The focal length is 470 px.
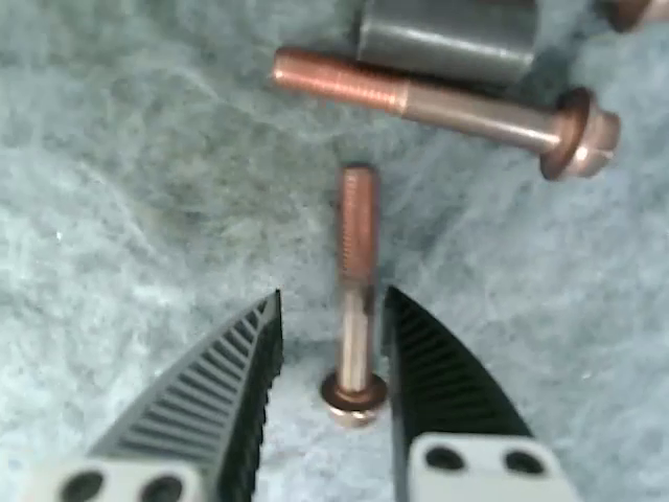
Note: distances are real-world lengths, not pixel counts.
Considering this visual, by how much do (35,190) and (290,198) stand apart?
67 millimetres

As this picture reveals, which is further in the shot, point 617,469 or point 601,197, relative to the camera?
point 617,469

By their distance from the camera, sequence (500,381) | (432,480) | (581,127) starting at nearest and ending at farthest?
(432,480) → (581,127) → (500,381)

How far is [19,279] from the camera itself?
137 millimetres

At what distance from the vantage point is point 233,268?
0.13 metres

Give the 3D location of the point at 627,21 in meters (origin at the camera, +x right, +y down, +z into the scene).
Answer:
(0.065, -0.049, 0.102)

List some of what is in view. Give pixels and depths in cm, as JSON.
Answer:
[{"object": "copper bolt", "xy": [356, 282], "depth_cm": 12.6}, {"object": "dark sleeve", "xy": [447, 37], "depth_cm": 9.8}]

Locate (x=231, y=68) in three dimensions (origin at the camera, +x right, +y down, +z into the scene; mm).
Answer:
(-22, -42, 111)

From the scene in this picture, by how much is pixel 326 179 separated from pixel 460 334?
59 mm

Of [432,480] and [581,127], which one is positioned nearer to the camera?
[432,480]

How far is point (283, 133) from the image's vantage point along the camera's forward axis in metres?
0.12

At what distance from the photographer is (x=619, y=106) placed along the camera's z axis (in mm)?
113

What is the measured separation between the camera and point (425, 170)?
0.394 feet

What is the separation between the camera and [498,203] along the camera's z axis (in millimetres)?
123

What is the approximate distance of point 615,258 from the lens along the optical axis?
0.13m

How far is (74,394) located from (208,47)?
11.8 centimetres

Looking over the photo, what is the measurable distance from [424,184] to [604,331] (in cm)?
6.9

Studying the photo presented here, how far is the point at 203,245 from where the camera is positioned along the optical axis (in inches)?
5.17
